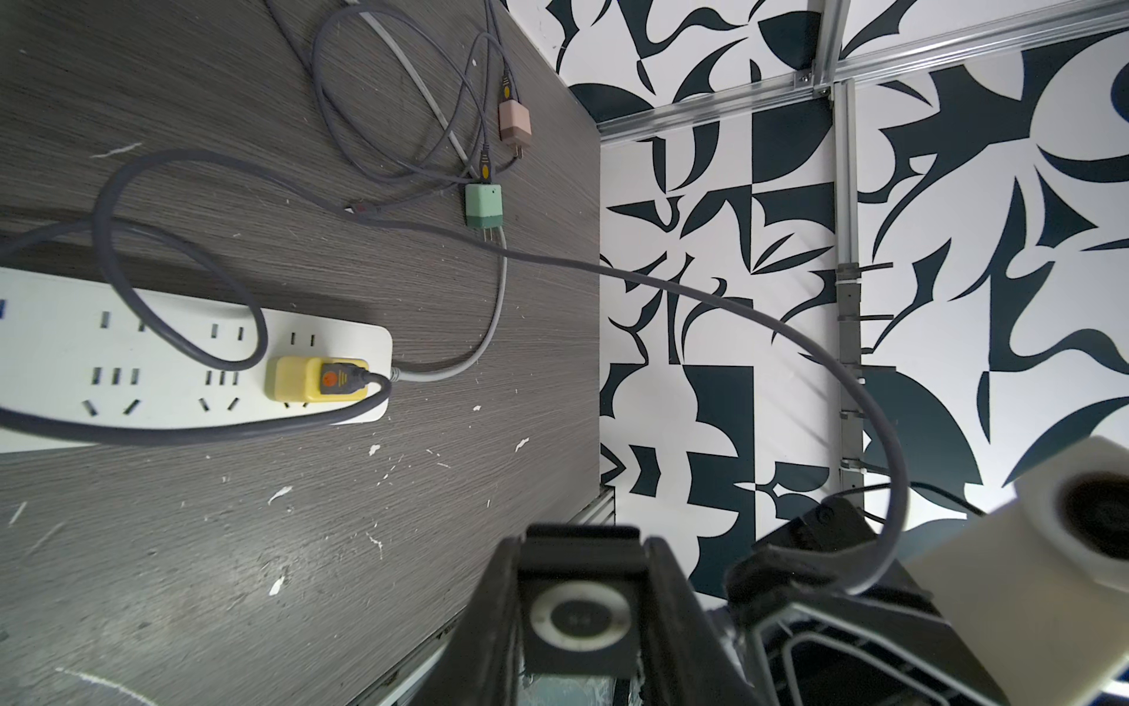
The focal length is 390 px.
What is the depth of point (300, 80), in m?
0.292
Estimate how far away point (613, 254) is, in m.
0.877
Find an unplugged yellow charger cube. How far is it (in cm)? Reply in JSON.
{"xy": [303, 378], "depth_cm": 23.4}
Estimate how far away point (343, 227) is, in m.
0.322
